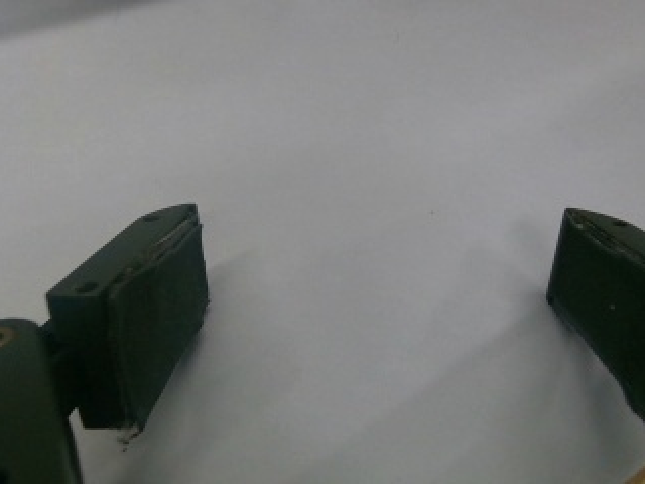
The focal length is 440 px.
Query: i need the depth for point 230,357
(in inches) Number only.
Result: 3.8
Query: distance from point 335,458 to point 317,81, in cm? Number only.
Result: 11.6
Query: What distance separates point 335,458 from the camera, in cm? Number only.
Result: 8.4
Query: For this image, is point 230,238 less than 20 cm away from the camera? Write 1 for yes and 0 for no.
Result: 1
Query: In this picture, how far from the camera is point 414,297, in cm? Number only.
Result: 10.3
